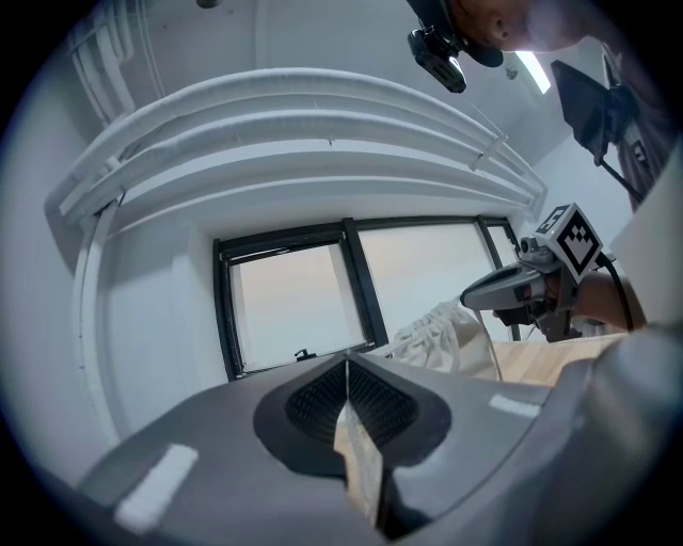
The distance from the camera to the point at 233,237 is 87.8 cm.
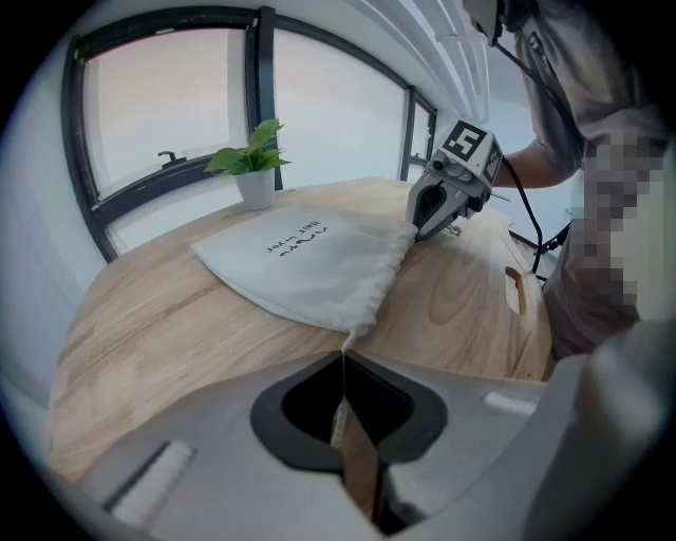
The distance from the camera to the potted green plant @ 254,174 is 33.9 cm.
